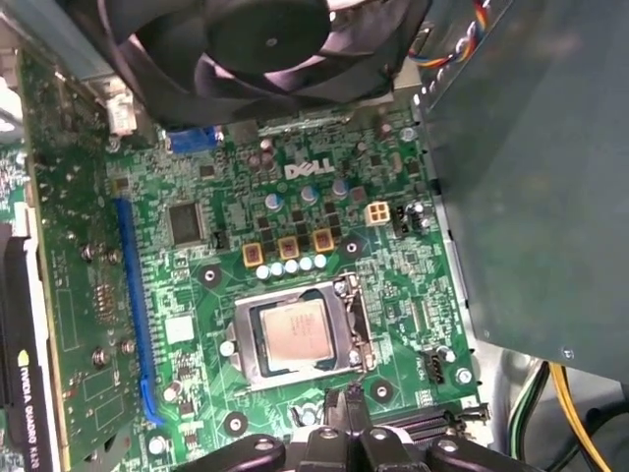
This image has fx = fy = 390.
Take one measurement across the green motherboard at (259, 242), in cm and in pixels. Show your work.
True size: about 17.9 cm
Endpoints: (41, 267), (438, 223)
Size in the image = sqrt((438 - 41)^2 + (267 - 223)^2) = 399 px
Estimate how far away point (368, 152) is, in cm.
21.3
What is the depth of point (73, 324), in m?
0.14
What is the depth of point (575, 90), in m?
0.11
